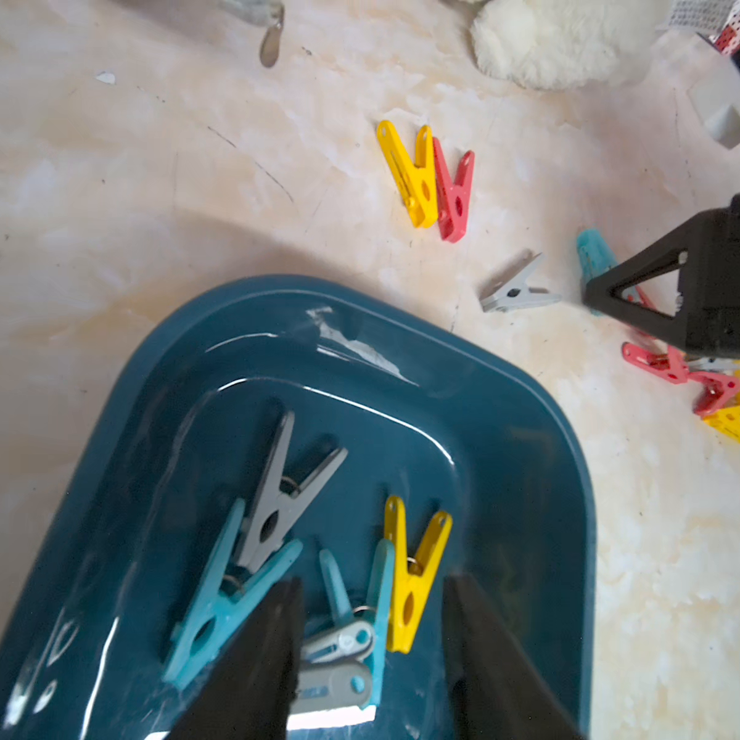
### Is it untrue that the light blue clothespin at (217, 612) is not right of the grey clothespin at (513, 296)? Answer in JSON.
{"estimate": "no"}

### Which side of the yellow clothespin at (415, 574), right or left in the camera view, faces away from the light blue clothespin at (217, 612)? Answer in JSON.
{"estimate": "right"}

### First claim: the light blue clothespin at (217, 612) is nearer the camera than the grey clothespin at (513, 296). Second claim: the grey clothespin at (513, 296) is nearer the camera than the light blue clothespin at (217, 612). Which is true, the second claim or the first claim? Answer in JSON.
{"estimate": "the first claim"}

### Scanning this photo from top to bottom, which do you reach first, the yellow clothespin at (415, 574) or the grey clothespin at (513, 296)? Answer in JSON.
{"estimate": "the grey clothespin"}

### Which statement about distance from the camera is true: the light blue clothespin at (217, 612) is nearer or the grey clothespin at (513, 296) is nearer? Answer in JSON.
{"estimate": "the light blue clothespin is nearer"}

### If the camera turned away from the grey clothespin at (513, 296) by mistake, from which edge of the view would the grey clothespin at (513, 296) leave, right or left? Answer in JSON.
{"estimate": "right"}

